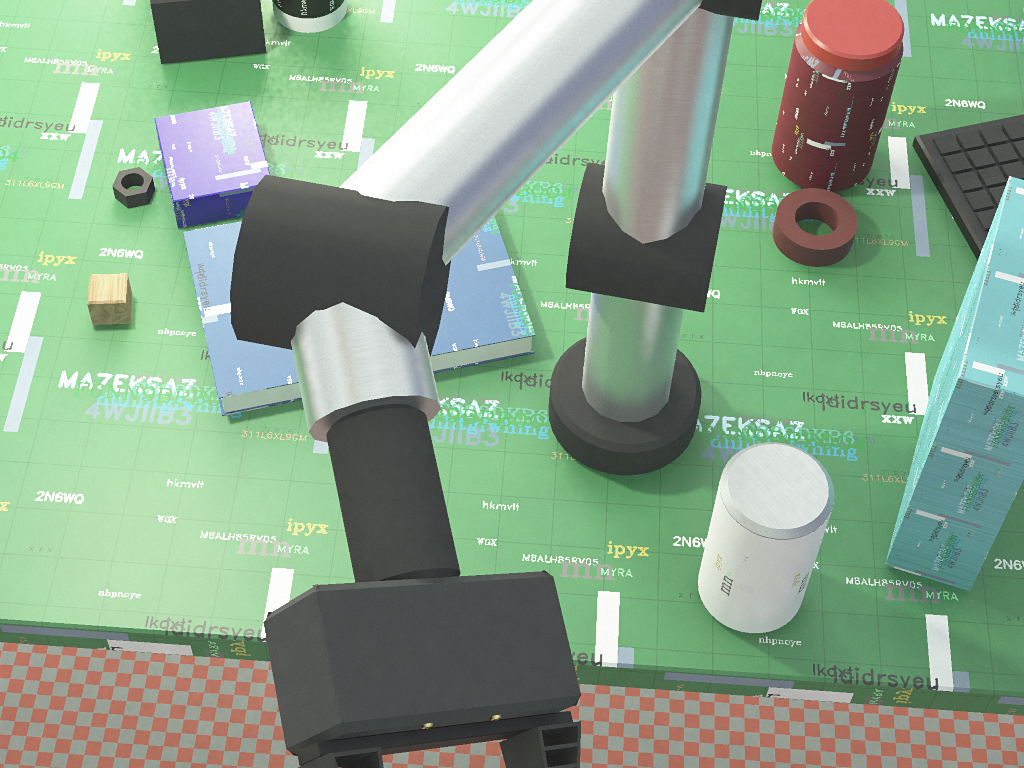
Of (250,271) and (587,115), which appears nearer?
(250,271)

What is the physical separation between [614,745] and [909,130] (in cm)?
77.9

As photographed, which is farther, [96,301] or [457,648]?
[96,301]

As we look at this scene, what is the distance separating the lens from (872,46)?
1221mm

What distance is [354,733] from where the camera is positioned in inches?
27.32

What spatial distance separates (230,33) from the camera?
1372mm

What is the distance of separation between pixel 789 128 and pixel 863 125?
5.5 cm

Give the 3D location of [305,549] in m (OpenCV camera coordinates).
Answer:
(-0.131, 0.105, 1.138)

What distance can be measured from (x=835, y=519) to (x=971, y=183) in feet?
1.009

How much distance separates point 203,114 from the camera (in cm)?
131.5

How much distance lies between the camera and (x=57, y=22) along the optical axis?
141.0cm

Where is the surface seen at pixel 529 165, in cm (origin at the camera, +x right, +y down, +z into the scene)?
(0.8, -10.0, 82.3)

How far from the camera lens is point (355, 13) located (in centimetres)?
142.6

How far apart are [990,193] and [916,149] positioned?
0.070m

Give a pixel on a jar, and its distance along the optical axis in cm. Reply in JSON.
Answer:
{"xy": [837, 92], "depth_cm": 123.9}

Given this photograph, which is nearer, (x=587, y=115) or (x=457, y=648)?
(x=457, y=648)

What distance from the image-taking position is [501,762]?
6.060 feet

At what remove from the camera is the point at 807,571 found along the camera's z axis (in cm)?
106.5
